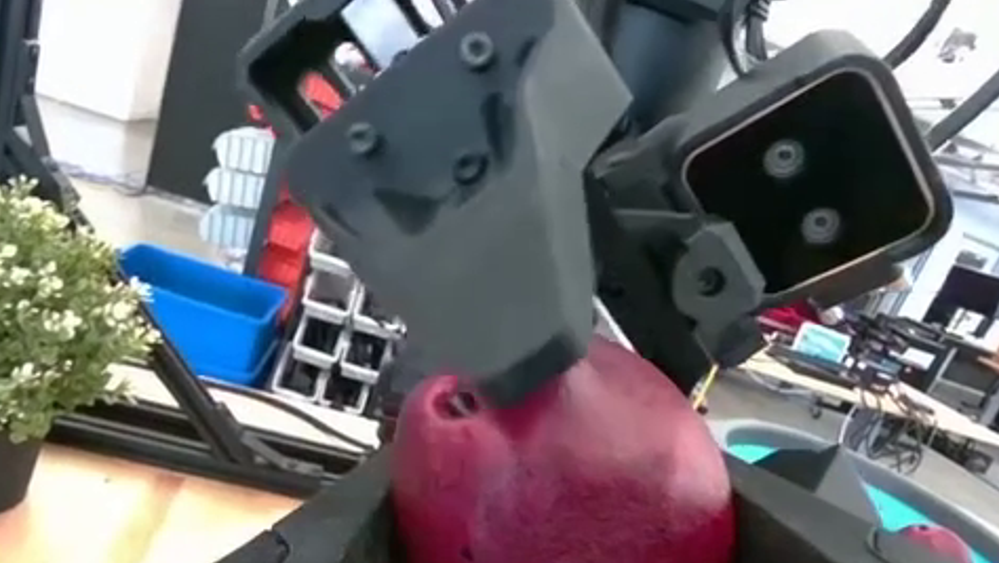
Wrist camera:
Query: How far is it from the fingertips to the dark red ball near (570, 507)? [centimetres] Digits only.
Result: 3.0
